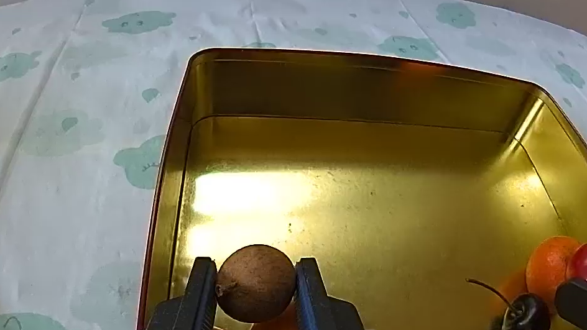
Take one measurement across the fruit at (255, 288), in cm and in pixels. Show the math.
Real size ≈ 2.3 cm
Endpoints: (255, 244), (255, 322)
Apparent size = 322 − 244 = 78 px
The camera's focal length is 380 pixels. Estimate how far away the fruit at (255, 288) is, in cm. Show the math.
Depth = focal length × real size / apparent size = 380 × 2.3 / 78 = 11.2 cm
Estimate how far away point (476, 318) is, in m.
0.15
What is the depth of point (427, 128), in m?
0.24
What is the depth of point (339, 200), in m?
0.20
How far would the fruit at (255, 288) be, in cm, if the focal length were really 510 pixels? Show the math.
Depth = focal length × real size / apparent size = 510 × 2.3 / 78 = 15.0 cm
